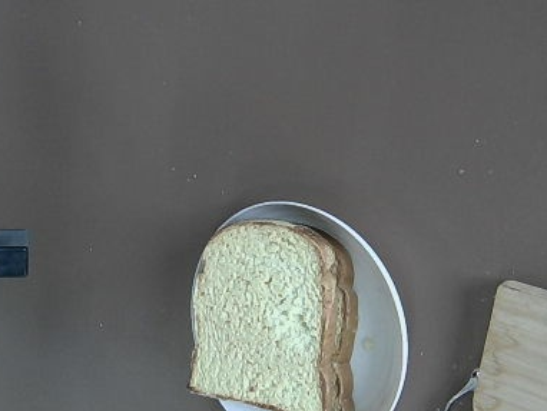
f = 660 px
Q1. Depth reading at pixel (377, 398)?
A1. 18.8 in

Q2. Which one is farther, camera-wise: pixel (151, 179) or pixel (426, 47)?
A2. pixel (151, 179)

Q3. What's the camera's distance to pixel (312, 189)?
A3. 20.3 in

